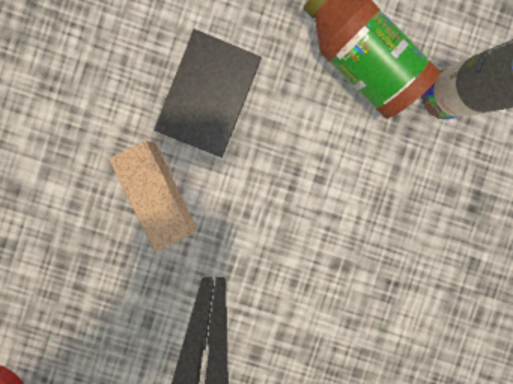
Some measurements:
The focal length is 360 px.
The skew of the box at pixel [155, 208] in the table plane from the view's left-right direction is 65 deg.
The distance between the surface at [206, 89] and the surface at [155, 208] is 121 mm.
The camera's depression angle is 83 deg.
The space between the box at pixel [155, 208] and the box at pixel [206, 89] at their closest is 11 mm.
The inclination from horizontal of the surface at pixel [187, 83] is 0 deg.
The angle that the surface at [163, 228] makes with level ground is 0 deg.
